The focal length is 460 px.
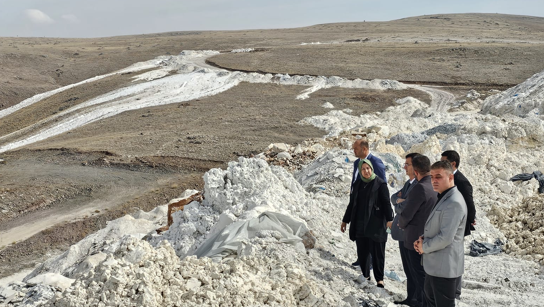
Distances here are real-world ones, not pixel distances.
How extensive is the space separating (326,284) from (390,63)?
37530 millimetres

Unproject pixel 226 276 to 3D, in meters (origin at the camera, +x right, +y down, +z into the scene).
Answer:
(-0.49, 1.33, 4.92)

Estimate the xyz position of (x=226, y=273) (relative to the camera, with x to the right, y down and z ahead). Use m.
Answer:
(-0.50, 1.33, 5.03)

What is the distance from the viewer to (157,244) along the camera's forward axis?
8.82m

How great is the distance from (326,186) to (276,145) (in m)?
6.59

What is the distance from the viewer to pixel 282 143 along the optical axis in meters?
17.9

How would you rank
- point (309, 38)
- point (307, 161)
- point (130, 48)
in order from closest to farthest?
point (307, 161) → point (130, 48) → point (309, 38)

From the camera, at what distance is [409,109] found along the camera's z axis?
2533cm

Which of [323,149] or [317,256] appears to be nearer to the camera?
[317,256]

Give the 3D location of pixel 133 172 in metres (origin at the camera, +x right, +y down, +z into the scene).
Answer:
(-4.92, 0.68, 16.21)

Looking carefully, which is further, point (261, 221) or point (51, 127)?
point (51, 127)

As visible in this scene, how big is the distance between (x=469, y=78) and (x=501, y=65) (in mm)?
5971

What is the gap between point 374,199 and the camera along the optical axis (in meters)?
5.52

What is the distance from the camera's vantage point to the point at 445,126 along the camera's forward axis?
656 inches

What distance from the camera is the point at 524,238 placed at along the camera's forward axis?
25.4 feet

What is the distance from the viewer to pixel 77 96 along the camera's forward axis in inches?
1260

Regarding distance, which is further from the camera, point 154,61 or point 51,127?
point 154,61

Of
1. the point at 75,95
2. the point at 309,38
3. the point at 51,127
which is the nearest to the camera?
the point at 51,127

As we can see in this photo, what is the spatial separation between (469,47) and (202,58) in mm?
27435

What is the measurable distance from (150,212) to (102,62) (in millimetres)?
37627

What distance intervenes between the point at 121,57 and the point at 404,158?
41698 mm

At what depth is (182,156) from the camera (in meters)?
17.7

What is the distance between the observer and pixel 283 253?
19.3 ft
